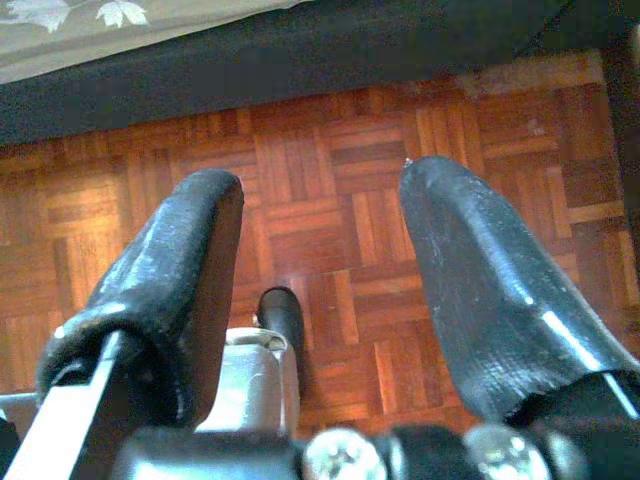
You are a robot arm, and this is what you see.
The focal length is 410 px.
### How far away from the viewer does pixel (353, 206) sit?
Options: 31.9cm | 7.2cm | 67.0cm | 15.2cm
67.0cm

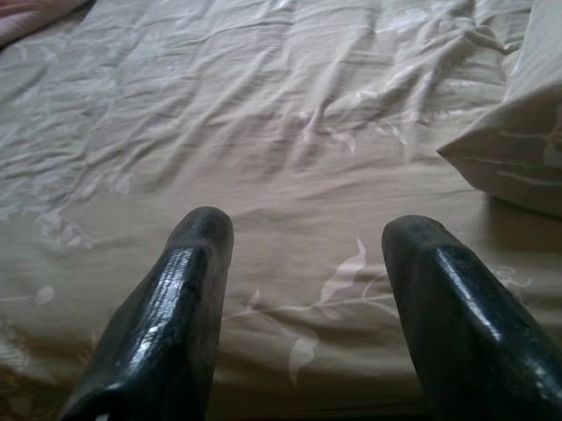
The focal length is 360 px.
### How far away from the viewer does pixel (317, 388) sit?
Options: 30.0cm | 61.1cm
30.0cm

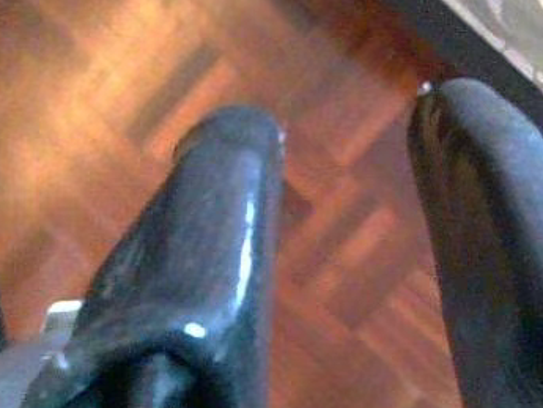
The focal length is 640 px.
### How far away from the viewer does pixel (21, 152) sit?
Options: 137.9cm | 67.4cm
67.4cm

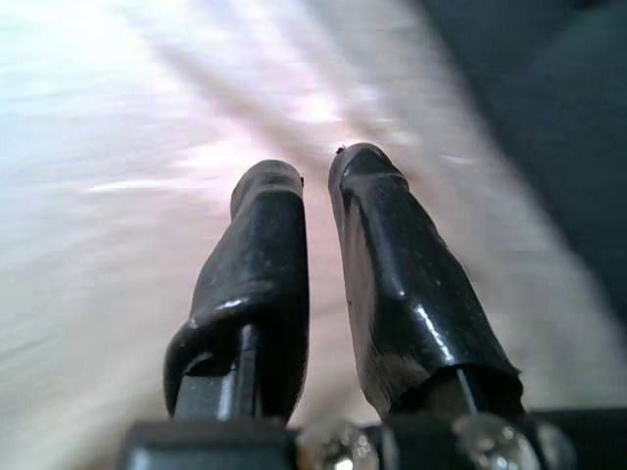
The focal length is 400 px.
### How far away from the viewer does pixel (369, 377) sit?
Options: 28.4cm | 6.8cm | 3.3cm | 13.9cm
6.8cm

